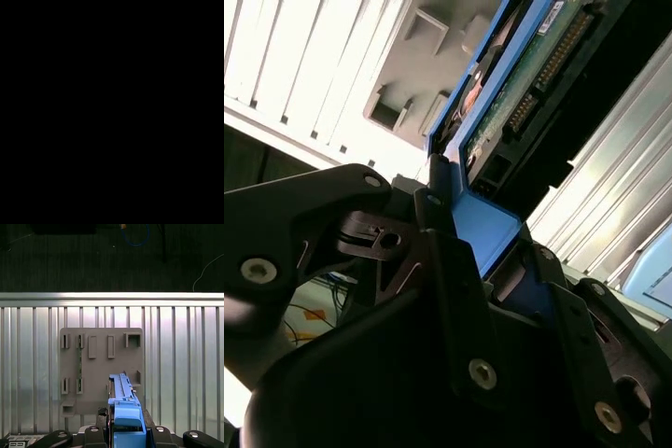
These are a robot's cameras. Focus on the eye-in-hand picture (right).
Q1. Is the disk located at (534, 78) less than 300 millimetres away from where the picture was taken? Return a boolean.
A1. True

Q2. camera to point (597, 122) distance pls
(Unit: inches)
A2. 4.8 inches from the camera.

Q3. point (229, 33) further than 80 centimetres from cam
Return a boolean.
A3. False

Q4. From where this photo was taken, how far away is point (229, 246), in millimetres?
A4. About 70 millimetres.

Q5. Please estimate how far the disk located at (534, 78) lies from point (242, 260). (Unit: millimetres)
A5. It's about 102 millimetres.

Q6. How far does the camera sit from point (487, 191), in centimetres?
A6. Roughly 13.5 centimetres.

